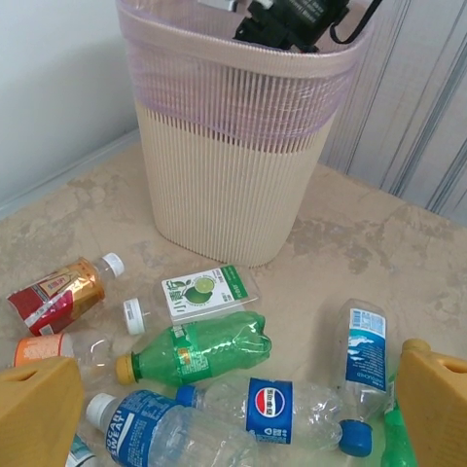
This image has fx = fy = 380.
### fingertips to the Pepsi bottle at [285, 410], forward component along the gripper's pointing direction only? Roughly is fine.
166 mm

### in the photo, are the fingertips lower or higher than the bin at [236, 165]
Lower

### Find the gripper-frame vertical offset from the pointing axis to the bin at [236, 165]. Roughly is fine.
Down by 43 mm

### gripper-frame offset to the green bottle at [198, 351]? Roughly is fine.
Left by 36 mm, down by 203 mm, forward by 218 mm

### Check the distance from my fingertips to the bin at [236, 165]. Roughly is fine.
328 mm

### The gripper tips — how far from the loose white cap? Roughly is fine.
348 mm

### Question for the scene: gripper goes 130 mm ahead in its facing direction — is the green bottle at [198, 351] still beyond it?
Yep

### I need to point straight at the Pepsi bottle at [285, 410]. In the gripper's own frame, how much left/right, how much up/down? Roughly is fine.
Right by 46 mm, down by 223 mm

